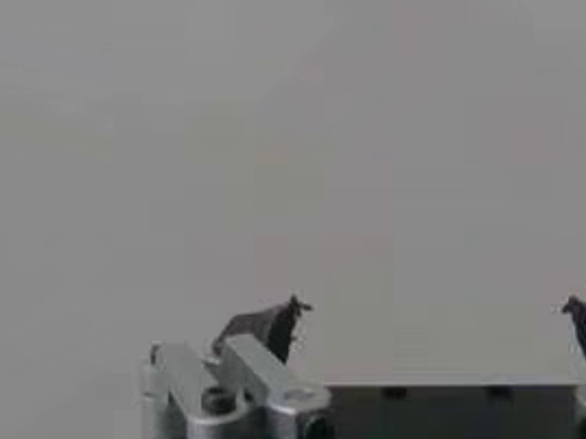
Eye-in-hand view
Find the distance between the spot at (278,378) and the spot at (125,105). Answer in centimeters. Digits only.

48.8

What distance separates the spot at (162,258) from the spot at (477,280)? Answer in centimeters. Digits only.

26.6

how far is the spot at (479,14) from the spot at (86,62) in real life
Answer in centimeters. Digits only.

33.2

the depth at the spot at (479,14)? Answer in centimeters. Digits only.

57.6

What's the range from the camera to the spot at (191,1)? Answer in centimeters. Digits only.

60.1

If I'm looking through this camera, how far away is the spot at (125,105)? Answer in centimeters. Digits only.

62.1

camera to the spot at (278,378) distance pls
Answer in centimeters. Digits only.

17.1

